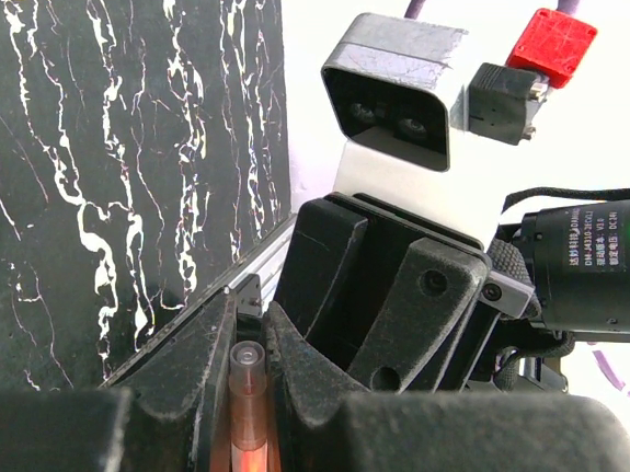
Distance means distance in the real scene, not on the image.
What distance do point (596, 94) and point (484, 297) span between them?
51.5 centimetres

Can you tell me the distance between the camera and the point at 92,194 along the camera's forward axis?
305 millimetres

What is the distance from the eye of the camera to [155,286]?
381 mm

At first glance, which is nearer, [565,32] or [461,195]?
[565,32]

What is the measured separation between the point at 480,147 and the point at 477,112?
0.046 feet

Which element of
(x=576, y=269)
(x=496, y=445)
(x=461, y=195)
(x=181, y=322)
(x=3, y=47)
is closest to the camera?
(x=496, y=445)

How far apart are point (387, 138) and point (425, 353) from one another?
7.2 centimetres

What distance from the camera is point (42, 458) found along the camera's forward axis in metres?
0.029

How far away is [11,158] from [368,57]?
0.684ft

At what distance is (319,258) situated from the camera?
0.522ft

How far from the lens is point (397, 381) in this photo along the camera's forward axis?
0.147 m

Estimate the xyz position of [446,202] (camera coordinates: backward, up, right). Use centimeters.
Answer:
(-16.5, 1.1, 4.3)

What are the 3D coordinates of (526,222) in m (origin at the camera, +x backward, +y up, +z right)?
(-0.224, 0.006, 0.093)

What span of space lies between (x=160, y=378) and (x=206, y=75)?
395mm

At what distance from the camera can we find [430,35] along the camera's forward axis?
13.7 cm

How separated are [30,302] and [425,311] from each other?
0.234 m

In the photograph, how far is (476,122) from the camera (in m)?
0.149

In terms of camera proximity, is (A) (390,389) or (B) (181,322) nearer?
(A) (390,389)

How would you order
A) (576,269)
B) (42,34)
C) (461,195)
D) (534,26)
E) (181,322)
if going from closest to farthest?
1. (534,26)
2. (461,195)
3. (576,269)
4. (42,34)
5. (181,322)

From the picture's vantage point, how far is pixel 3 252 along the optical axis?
0.242 meters

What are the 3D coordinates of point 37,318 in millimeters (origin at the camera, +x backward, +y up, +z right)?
(-267, -50, -168)

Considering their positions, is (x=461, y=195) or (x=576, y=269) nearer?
(x=461, y=195)

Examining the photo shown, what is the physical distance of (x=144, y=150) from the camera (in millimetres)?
354
